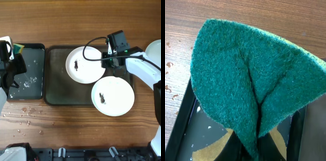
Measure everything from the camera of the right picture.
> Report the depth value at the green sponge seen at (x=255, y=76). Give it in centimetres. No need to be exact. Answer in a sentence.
The range from the camera to the green sponge seen at (x=255, y=76) is 7 cm.
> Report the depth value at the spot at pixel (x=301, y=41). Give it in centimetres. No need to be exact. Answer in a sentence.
The range from the camera to the spot at pixel (x=301, y=41) is 29 cm.
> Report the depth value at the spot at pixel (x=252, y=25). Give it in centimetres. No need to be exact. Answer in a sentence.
The range from the camera to the spot at pixel (x=252, y=25) is 29 cm.
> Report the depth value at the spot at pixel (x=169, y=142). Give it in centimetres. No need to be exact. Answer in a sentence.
The range from the camera to the spot at pixel (x=169, y=142) is 21 cm.
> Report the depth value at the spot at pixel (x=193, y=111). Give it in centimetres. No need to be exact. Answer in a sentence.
The range from the camera to the spot at pixel (x=193, y=111) is 25 cm.
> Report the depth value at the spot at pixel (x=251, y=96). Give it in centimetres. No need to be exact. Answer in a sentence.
The range from the camera to the spot at pixel (x=251, y=96) is 7 cm.
